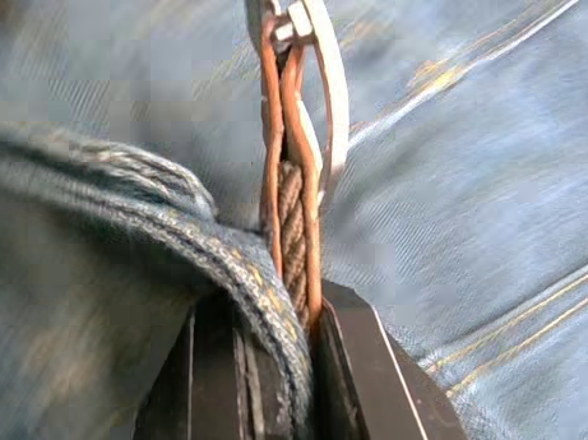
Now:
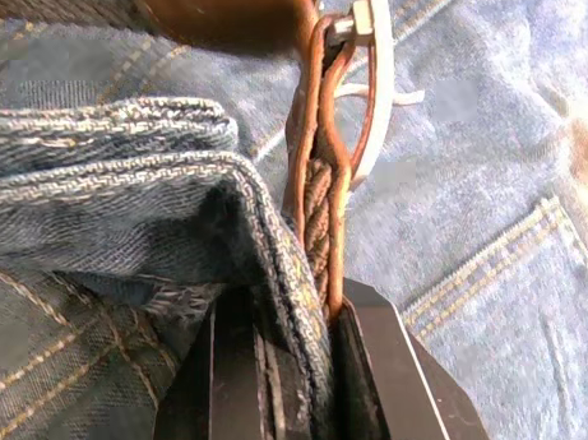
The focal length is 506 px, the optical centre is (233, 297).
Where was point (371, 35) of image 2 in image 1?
moved
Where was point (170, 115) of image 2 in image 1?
moved
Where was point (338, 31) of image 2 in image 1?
moved
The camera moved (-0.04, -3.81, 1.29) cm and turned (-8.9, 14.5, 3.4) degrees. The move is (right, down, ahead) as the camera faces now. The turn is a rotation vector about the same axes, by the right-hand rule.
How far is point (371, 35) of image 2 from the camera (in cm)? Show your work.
Match in image 1: it moved, so can't triangulate
Depth by eye ≈ 8.0 cm
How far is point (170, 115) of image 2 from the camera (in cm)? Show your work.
Match in image 1: it moved, so can't triangulate
Depth by eye ≈ 7.0 cm
